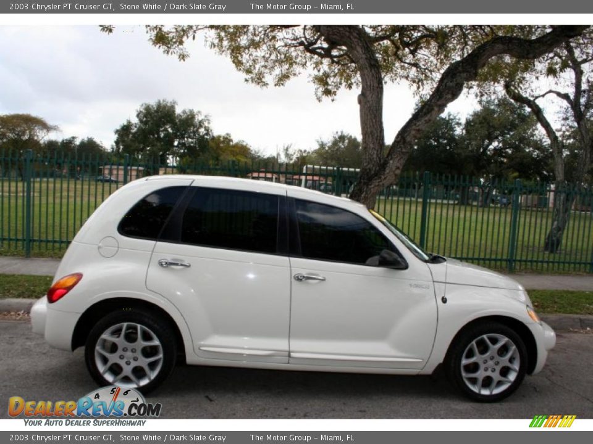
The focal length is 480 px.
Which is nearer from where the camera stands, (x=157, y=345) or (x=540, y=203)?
(x=157, y=345)

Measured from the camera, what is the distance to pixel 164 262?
12.9 feet

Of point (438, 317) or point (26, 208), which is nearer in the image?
point (438, 317)

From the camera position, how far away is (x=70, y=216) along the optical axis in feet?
58.3

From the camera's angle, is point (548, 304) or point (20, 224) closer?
point (548, 304)

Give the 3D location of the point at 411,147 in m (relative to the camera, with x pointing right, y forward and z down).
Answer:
(1.83, 7.67, -1.19)

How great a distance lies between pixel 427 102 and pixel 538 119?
28.6 ft

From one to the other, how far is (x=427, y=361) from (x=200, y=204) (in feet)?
7.69

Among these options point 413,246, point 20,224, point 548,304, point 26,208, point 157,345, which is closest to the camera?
point 157,345

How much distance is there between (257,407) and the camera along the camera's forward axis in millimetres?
3930

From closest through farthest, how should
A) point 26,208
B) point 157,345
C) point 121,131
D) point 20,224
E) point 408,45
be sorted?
point 157,345 < point 26,208 < point 408,45 < point 20,224 < point 121,131

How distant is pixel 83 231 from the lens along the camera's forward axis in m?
4.07

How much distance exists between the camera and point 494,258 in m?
10.6

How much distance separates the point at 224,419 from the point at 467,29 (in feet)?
35.1

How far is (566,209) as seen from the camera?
42.1 feet

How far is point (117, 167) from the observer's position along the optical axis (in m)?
9.73

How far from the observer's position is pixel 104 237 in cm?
399

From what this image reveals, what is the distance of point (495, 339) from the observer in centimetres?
417

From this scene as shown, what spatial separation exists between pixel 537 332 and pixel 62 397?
13.4 ft

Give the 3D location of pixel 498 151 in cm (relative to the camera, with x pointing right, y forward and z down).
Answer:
(1908, 4541, -669)

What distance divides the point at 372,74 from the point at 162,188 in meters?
4.80

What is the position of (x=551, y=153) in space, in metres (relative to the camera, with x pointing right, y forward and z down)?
(22.64, 42.66, -6.07)

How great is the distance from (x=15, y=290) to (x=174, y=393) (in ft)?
13.4
